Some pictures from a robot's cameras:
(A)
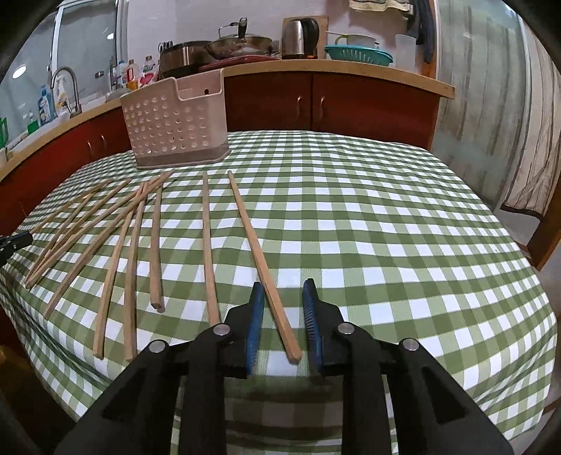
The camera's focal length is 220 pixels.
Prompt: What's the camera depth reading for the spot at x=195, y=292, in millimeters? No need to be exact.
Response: 132 millimeters.

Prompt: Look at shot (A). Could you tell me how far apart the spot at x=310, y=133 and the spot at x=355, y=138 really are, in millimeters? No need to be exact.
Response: 97 millimeters.

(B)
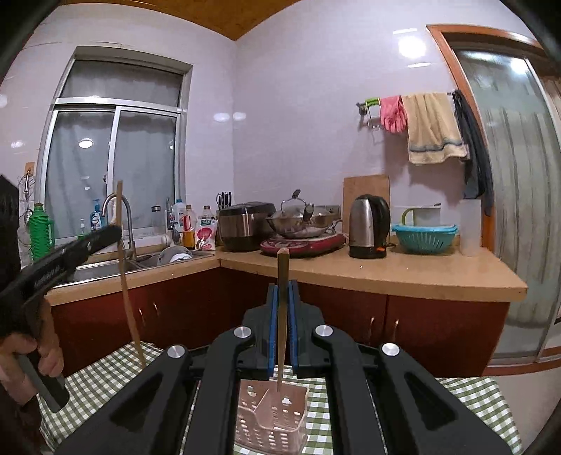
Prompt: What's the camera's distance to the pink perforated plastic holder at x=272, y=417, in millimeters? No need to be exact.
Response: 251 millimeters.

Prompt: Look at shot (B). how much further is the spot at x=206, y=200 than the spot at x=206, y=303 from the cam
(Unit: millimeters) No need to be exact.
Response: 632 millimeters.

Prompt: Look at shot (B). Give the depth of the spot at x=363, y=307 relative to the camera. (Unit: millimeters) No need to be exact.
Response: 560 millimeters.

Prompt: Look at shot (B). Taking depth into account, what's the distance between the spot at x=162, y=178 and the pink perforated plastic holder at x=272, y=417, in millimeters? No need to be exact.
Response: 1649 millimeters.

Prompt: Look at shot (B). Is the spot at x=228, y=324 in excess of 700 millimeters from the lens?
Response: Yes.

